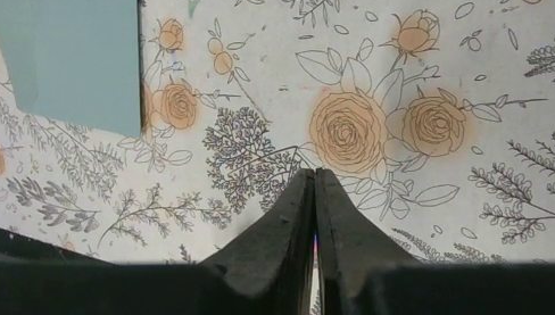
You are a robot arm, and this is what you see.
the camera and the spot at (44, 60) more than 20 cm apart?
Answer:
yes
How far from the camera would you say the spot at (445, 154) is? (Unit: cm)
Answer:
I'd say 20.4 cm.
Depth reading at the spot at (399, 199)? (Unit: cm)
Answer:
The camera is 22.1 cm from the spot at (399, 199).
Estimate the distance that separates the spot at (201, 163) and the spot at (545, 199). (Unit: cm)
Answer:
The distance is about 17.8 cm.
